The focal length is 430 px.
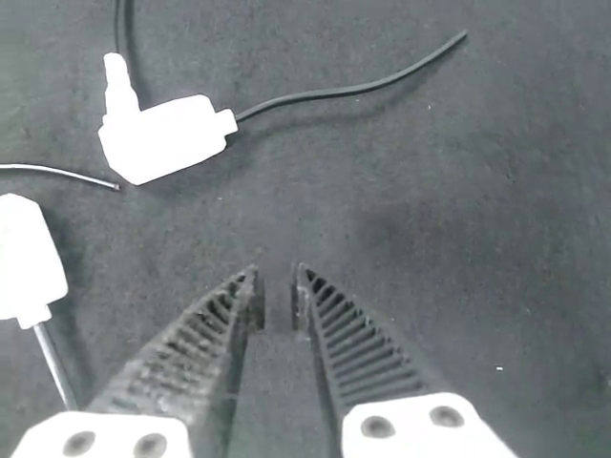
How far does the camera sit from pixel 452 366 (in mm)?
200

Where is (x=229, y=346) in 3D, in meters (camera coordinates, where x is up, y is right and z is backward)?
(-0.028, -0.016, -0.098)

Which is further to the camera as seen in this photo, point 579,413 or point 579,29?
point 579,29

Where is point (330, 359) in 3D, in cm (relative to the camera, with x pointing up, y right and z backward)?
(-3.0, 0.7, -9.4)

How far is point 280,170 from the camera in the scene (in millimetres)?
213

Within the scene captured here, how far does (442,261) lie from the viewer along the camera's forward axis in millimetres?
207

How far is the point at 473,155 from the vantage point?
214 mm

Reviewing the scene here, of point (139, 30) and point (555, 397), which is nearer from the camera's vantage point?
point (555, 397)

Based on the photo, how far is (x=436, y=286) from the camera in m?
0.205

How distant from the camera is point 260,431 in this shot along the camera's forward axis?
0.642 ft

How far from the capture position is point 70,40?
0.730 ft

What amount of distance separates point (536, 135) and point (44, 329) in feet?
0.826

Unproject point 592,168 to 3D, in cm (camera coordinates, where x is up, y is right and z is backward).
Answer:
(2.7, 14.3, -21.3)

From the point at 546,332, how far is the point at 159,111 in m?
0.204

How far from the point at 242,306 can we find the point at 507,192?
0.157 m

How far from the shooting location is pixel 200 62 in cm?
22.1

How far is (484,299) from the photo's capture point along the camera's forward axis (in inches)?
8.05

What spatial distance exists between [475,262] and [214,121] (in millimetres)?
139

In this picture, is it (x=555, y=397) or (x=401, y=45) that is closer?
(x=555, y=397)

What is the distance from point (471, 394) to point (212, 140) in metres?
0.166

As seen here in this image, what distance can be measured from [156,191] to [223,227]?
3.8 centimetres
